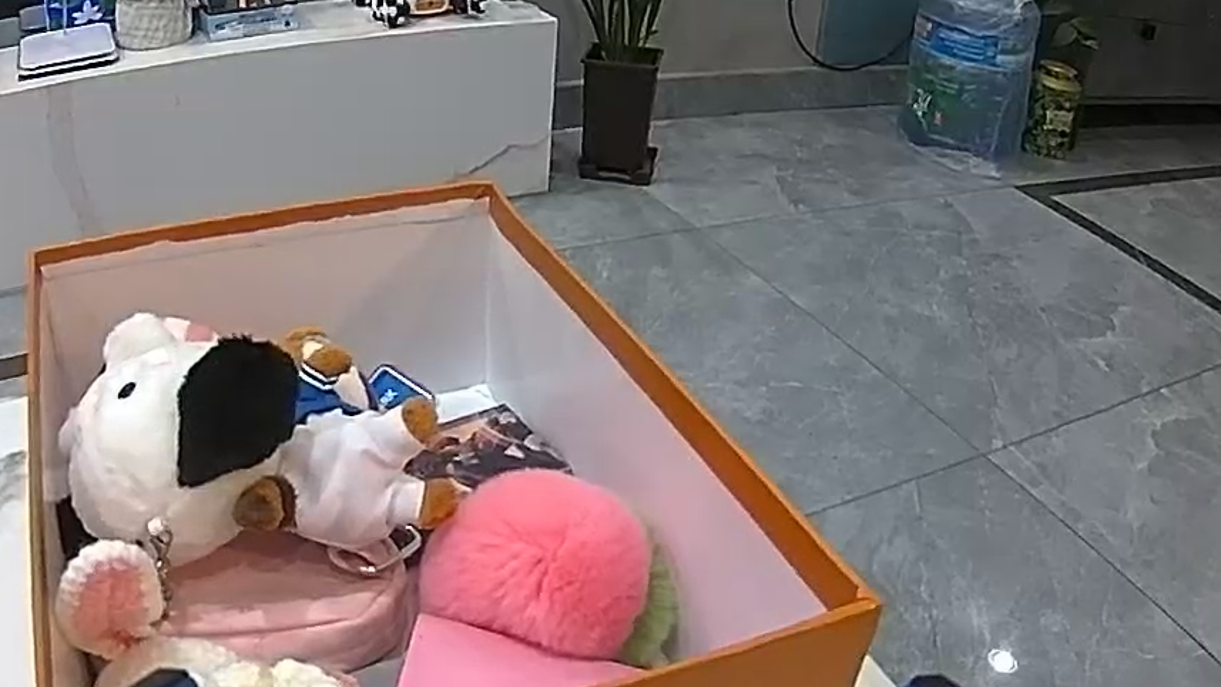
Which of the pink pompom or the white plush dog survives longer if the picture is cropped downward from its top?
the pink pompom
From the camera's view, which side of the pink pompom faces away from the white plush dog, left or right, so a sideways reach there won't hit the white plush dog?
right
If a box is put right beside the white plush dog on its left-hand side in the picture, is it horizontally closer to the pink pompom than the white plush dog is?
no
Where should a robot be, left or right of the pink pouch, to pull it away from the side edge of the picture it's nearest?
right
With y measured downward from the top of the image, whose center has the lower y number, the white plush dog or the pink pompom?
the white plush dog
